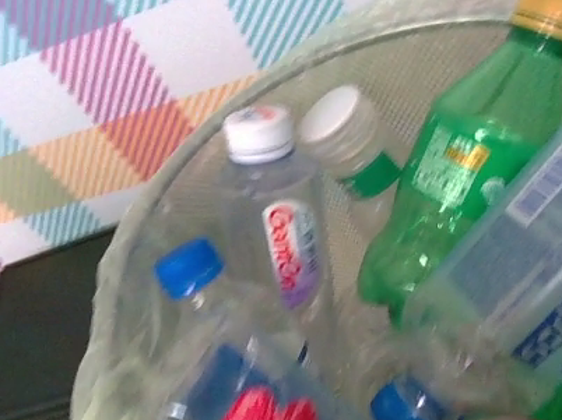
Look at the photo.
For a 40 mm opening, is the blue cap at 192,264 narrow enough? yep
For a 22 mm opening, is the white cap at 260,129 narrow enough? nope
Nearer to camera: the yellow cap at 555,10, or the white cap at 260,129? the yellow cap
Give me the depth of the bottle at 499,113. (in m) 0.226 m
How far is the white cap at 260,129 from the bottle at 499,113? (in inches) 4.2 in
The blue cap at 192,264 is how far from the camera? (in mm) 251 mm
